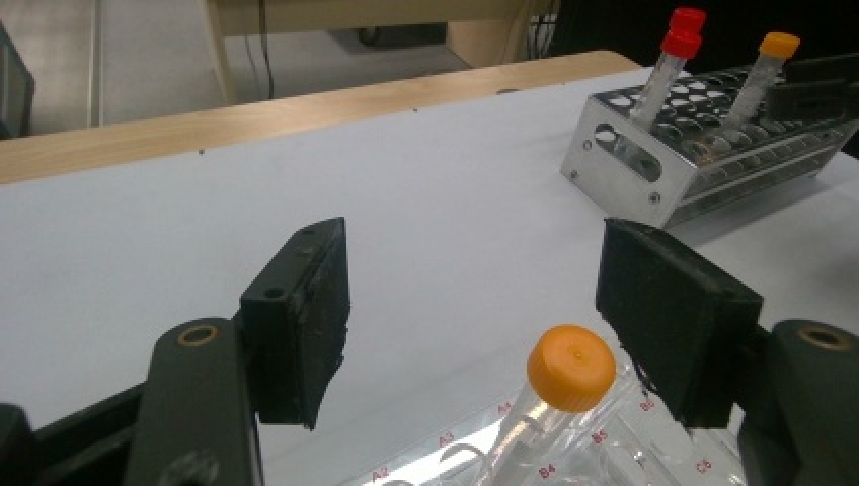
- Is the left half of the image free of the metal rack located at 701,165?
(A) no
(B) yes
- B
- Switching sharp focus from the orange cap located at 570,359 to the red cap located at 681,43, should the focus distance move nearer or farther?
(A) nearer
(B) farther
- B
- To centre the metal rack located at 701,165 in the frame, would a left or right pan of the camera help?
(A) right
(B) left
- A
